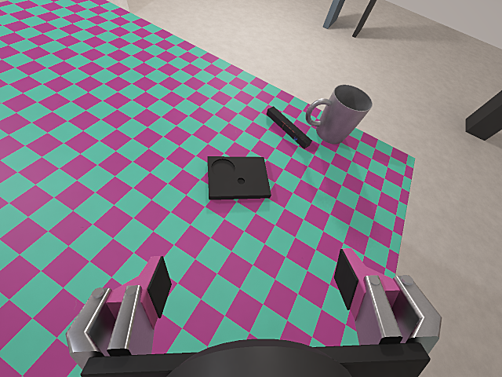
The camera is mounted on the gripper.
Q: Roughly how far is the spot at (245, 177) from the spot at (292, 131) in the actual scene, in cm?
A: 14.6
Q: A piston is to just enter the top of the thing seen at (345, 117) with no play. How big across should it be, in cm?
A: 7.0
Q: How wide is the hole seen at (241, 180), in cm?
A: 1.2
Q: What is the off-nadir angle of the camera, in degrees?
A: 33
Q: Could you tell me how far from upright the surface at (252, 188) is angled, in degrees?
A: 90
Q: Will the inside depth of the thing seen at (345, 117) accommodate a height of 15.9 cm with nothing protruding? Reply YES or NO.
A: NO
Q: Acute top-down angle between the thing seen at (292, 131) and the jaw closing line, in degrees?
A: 52
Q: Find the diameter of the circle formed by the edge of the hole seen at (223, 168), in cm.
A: 3.8
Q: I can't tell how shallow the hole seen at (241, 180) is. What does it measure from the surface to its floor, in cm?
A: 0.4
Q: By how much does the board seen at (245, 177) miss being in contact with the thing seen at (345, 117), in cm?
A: 12.0
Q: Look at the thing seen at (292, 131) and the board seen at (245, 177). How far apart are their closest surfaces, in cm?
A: 8.8
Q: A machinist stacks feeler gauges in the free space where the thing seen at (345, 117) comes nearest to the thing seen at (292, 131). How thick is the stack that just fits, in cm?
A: 2.0
